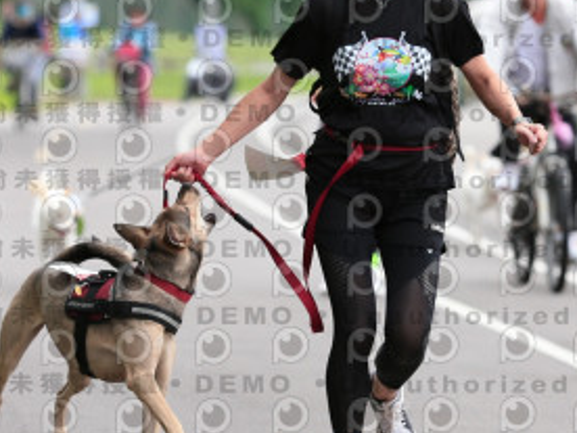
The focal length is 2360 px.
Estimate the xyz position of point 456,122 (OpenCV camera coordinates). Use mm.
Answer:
(553, -309, 7737)

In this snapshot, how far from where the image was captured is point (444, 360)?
38.3 feet

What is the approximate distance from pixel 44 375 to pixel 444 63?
12.5 ft

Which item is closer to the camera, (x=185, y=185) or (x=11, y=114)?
(x=185, y=185)

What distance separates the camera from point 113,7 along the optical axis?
222 ft

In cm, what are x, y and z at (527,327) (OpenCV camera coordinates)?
(133, 61, 1304)

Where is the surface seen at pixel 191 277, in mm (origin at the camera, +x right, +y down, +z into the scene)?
(-309, 193, 7540)

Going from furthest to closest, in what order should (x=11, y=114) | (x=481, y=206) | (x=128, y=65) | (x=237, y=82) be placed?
1. (x=237, y=82)
2. (x=11, y=114)
3. (x=128, y=65)
4. (x=481, y=206)

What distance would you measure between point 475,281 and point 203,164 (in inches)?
317

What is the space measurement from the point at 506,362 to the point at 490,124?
24122 mm

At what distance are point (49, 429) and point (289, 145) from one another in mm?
17066

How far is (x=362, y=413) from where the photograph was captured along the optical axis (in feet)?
26.0

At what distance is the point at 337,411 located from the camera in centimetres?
788

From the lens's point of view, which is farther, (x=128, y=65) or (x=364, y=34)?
(x=128, y=65)

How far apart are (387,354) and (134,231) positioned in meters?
1.02

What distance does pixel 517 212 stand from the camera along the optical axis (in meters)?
14.8

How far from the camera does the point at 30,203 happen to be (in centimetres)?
2001

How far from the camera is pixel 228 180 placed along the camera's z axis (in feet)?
73.5

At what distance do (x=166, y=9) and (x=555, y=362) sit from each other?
64770 mm

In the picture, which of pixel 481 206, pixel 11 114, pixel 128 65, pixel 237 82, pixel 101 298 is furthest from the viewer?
pixel 237 82

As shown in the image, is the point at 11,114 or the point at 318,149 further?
the point at 11,114

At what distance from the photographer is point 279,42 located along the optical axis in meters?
7.52

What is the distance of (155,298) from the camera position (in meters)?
7.47
